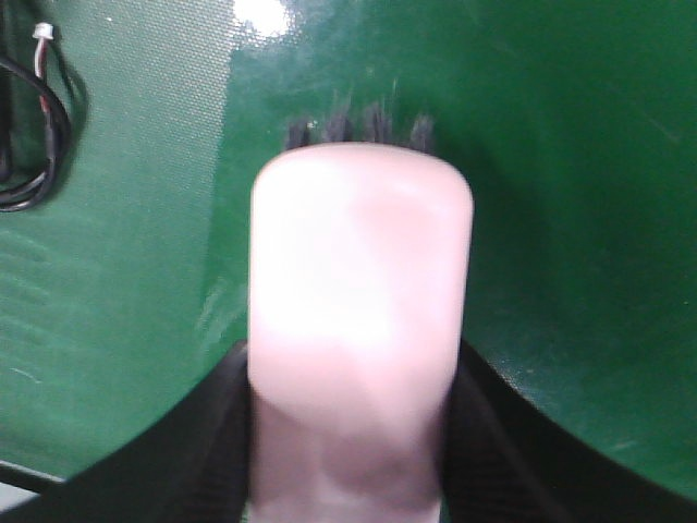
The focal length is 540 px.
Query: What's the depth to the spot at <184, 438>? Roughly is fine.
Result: 3 inches.
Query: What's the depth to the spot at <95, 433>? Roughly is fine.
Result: 9 inches.
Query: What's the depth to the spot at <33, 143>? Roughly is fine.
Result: 7 inches.
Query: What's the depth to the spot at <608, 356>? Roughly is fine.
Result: 8 inches.
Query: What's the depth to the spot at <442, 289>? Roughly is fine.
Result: 4 inches.
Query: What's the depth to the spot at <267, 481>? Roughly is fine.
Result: 4 inches.
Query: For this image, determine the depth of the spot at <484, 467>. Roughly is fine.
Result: 3 inches.
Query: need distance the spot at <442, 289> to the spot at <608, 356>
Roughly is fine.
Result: 5 inches.
